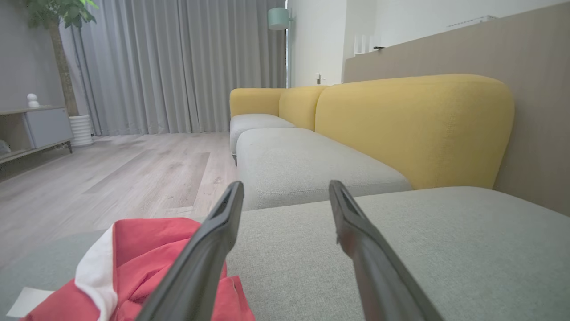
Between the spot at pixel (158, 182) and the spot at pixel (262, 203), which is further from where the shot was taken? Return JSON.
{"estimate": "spot at pixel (158, 182)"}

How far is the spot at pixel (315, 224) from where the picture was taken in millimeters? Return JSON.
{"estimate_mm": 385}

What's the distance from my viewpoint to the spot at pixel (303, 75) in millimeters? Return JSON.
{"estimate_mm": 2757}

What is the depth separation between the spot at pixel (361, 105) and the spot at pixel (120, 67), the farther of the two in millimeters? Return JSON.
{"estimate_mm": 1846}

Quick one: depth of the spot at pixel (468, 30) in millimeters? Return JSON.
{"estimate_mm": 852}

